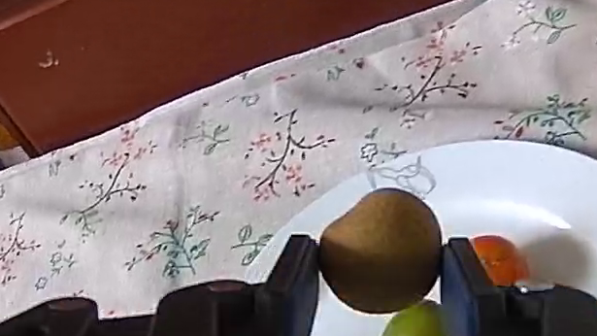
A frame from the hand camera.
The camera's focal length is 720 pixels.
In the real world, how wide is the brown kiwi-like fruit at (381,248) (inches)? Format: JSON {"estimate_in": 1.0}
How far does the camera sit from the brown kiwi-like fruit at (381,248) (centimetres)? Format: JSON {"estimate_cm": 13.9}
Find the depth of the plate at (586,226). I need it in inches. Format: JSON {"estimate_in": 11.2}
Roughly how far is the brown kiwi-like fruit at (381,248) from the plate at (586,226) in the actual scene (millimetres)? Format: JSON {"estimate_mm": 172}
